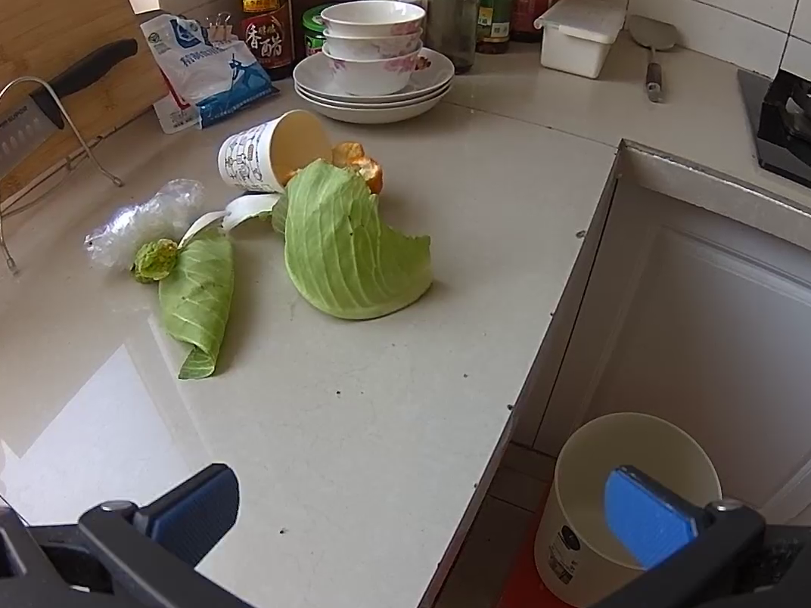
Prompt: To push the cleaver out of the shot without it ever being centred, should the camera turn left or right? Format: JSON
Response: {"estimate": "right"}

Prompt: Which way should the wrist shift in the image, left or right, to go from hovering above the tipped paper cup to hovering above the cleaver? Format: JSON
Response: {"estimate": "left"}

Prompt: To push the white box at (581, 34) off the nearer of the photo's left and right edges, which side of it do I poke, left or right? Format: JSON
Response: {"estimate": "left"}

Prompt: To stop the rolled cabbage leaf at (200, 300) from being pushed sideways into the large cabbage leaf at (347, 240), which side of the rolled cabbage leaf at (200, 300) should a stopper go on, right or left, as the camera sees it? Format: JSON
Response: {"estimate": "right"}

